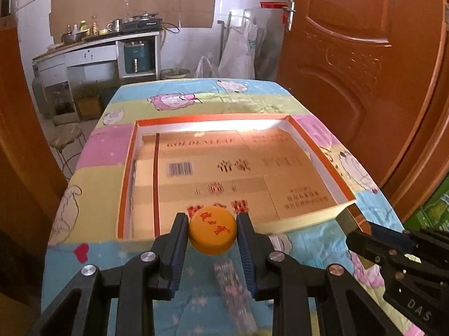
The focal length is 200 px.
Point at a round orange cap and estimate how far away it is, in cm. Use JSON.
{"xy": [213, 234], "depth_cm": 11.1}
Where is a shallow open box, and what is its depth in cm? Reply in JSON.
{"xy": [310, 219], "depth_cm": 21.3}
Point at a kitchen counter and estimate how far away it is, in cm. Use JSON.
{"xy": [98, 42], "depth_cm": 113.5}
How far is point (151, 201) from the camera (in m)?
0.237
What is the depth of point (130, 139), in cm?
28.7
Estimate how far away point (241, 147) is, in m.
0.328
